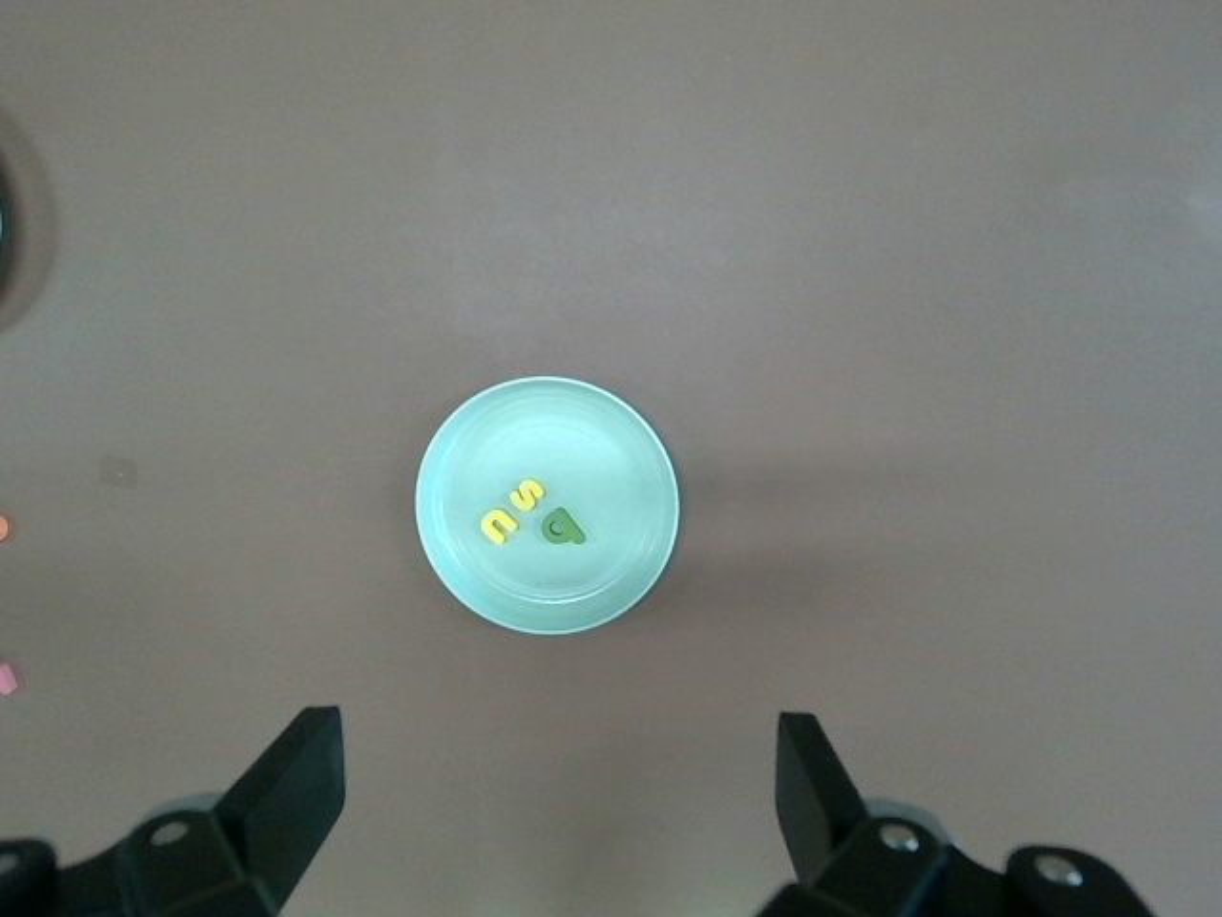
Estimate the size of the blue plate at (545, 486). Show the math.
True span ~ 19.8 cm
Edge pixels: (417, 505), (678, 505)
Apparent span = 678 - 417 = 261 px
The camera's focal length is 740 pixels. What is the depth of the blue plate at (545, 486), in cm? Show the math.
Distance from the camera = focal length * true span / apparent span = 740 * 19.8 / 261 = 56.1 cm
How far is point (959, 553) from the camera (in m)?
0.576
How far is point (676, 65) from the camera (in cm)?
52.9
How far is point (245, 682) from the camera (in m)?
0.612
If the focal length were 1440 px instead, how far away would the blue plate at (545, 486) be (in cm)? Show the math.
Distance from the camera = focal length * true span / apparent span = 1440 * 19.8 / 261 = 109.2 cm
